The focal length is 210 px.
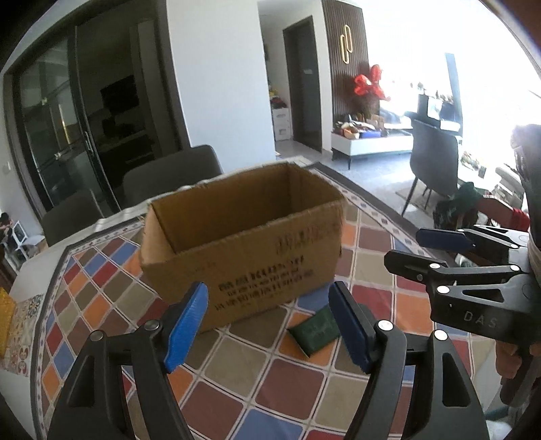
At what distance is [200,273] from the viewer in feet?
0.630

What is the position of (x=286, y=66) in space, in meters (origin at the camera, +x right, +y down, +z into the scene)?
(0.299, -2.663, 2.614)

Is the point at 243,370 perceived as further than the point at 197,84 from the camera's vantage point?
No

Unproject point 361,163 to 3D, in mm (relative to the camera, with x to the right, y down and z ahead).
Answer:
(1218, -868, 2402)

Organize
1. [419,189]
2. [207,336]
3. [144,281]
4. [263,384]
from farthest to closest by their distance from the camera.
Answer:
[419,189]
[144,281]
[207,336]
[263,384]

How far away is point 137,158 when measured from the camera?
2580mm

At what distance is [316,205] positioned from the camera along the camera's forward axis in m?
0.290

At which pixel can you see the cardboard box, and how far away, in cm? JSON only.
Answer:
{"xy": [243, 243], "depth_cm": 19.2}

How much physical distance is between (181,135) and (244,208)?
3.743ft

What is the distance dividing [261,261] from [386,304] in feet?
0.672

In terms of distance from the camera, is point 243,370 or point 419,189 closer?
point 243,370

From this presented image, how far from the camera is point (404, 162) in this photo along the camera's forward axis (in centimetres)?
239.2

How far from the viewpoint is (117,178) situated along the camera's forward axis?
8.483 feet

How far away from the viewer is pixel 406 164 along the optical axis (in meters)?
2.341

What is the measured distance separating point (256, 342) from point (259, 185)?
231 millimetres

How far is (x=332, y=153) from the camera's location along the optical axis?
2.502m

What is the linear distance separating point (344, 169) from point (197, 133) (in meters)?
1.760

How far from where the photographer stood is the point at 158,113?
1.167 metres
